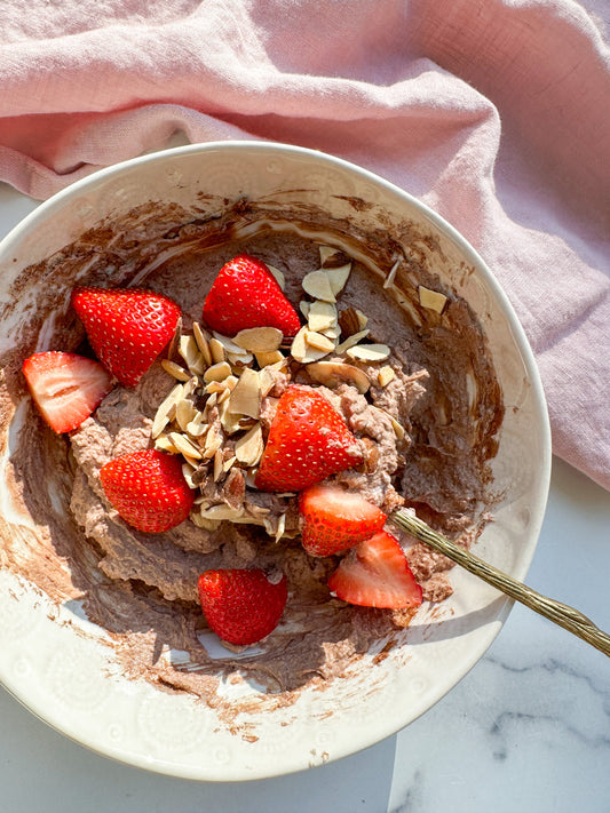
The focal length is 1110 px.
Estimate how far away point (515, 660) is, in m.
0.403
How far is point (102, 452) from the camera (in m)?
0.354
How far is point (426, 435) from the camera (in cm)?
38.2
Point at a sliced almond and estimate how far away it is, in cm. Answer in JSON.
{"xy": [339, 375], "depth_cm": 36.1}
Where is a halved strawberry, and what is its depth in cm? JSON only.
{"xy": [126, 327], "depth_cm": 34.7}
